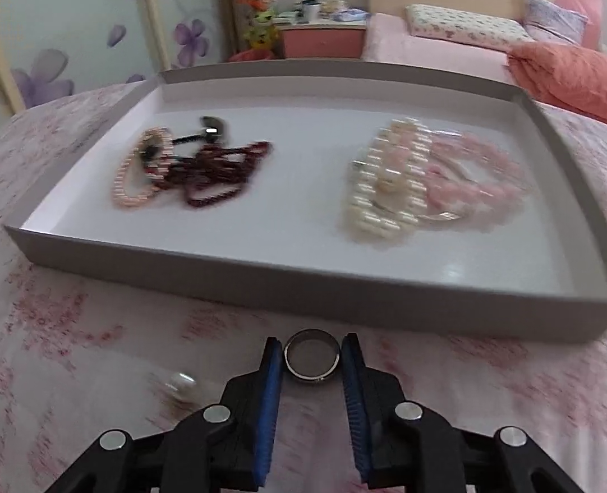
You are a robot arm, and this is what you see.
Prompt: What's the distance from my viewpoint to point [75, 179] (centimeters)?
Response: 21.0 cm

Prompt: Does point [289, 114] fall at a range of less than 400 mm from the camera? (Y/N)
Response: Y

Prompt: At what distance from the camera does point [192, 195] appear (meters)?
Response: 0.196 m

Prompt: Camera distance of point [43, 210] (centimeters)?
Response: 18.3 cm

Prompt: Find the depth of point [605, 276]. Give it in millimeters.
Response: 115 mm

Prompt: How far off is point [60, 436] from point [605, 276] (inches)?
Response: 10.1 in

